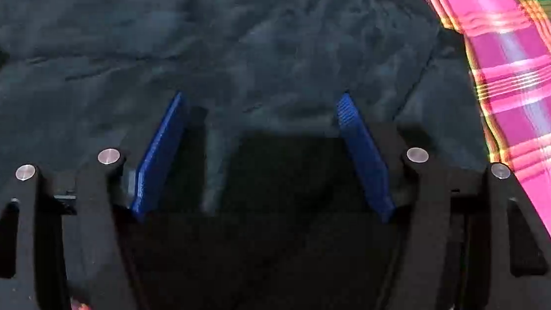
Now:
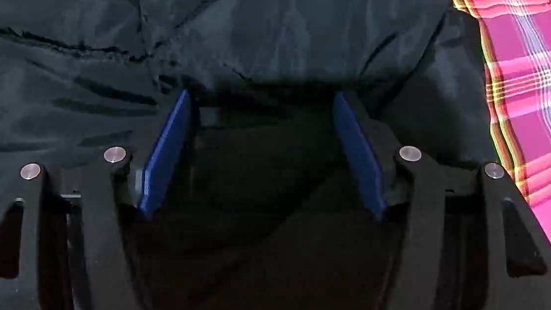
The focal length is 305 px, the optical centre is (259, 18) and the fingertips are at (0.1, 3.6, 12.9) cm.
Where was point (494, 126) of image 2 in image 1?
[480, 120]
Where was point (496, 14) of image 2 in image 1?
[481, 32]
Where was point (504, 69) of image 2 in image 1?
[487, 74]
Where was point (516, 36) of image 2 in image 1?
[498, 49]
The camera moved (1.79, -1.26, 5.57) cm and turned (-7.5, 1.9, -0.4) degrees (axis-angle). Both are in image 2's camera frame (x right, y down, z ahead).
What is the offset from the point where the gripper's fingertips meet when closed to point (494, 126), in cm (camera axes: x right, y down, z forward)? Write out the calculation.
Match in image 1: (480, 120)
Lens distortion: large, but it mostly cancels out here
With the camera's turn undone = (480, 120) rotated by (7.5, -1.9, 0.4) degrees = (457, 77)
Disparity in y = 77 - 126 = -49 px
Pixels from centre = 77 - 18 = 59 px
Depth = (focal length · move down - pixels from centre · move ahead) / disparity = (305 · (-1.26) - 59 · 5.57) / (-49) = (-384.3 - 328.63) / (-49) = -712.93 / (-49) = 14.5 cm
Right of the camera ≈ 15.3 cm
Down from the camera ≈ 7.1 cm
From the fingertips = (right, down, depth) - fingertips = (15.3, 7.1, 14.5) - (0.1, 3.6, 12.9) = (15.2, 3.5, 1.6) cm
Between the fingers? no
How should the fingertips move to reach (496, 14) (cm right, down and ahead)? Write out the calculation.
Match in image 1: (481, 32)
Lens distortion: too large to triangulate
Estimated depth ≈ 18.0 cm
Right of the camera ≈ 18.1 cm
Down from the camera ≈ -0.4 cm
From the fingertips = (right, down, depth) - fingertips = (18.1, -0.4, 18.0) - (0.1, 3.6, 12.9) = (18.0, -4.0, 5.1) cm
Between the fingers? no
